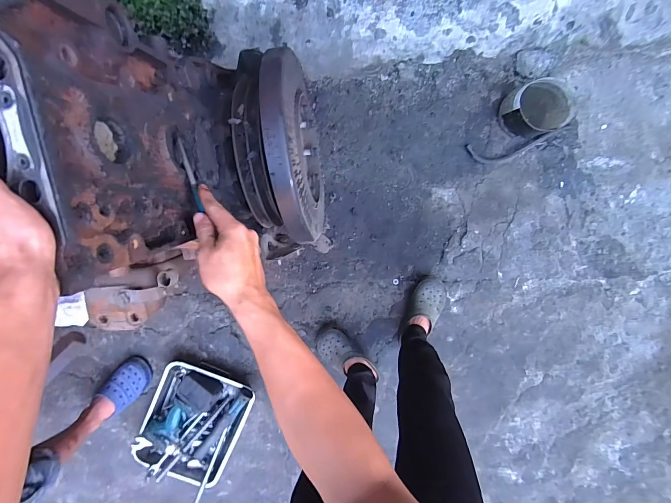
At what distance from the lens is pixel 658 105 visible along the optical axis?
41.44 inches

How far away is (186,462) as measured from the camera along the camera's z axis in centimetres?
109.7

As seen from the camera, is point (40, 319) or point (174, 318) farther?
point (174, 318)

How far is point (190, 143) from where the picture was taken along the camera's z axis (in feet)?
1.465

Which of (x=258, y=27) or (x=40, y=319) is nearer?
(x=40, y=319)

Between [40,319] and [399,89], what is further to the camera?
[399,89]

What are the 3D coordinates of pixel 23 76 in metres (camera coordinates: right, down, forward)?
(-0.217, -0.122, 0.235)

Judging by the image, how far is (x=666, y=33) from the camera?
3.261 feet

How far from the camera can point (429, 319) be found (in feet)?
3.393

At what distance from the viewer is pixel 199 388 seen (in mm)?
1009

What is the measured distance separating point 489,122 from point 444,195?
0.260 meters

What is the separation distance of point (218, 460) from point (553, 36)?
5.360ft

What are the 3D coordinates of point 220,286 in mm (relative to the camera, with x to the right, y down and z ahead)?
(-126, 38, 372)

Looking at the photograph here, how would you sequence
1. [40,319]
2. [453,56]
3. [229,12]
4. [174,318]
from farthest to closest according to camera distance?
[174,318] > [453,56] > [229,12] > [40,319]

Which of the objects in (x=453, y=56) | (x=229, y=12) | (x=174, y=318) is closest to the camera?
(x=229, y=12)

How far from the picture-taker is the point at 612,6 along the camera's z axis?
3.034 ft

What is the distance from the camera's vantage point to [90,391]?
1.108 m

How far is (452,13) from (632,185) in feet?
2.596

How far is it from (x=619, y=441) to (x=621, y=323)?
16.83 inches

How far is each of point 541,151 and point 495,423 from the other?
0.925 metres

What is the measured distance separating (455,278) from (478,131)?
0.465 meters

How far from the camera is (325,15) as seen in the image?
2.890 ft

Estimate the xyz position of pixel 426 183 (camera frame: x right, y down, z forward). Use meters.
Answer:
(0.285, -0.212, 1.054)
